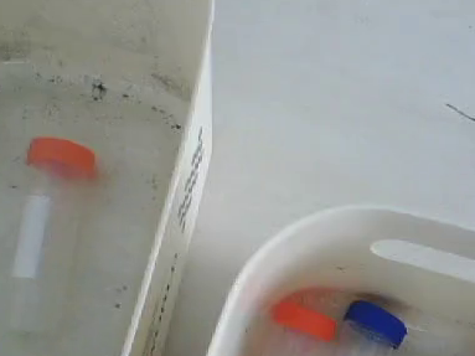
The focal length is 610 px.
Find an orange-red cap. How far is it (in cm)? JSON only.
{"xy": [62, 156], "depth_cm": 36.1}
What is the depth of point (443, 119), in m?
0.395
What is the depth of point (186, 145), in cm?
22.9
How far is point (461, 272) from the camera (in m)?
0.264
